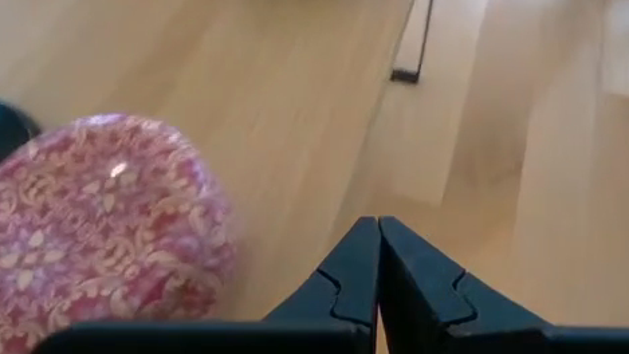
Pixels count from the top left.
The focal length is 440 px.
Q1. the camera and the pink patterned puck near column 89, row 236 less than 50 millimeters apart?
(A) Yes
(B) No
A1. B

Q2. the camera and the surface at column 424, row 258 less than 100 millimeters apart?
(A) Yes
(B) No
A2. A

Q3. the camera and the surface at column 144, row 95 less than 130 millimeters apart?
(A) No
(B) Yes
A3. A

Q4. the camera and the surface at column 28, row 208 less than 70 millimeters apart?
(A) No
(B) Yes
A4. A

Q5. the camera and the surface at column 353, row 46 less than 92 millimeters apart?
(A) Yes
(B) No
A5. B

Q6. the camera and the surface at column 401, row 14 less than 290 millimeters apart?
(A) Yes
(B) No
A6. A

